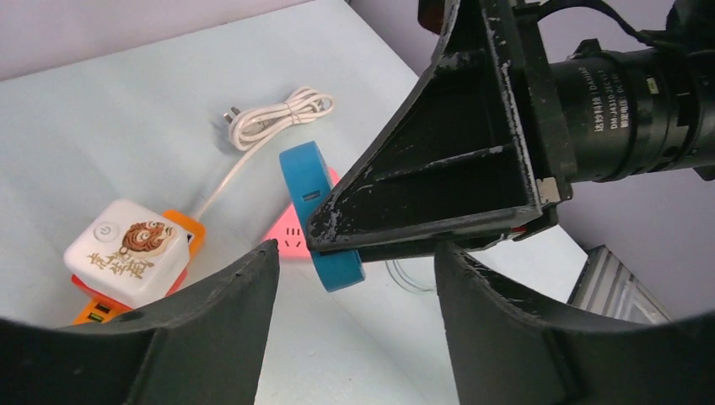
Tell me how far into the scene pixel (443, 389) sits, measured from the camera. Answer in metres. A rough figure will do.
In camera coordinates, pixel (443, 389) has a depth of 0.45 m.
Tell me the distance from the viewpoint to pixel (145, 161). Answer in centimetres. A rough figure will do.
Pixel (145, 161) appears at a camera distance of 43 cm.
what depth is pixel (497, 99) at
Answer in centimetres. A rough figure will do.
Relative to the camera, pixel (497, 99) sits at a depth of 13 cm.
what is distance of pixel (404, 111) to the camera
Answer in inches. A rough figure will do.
The camera sees pixel (404, 111) at a depth of 5 in.
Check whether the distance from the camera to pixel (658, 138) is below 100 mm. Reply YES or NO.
NO
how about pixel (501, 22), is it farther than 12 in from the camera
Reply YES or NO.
NO
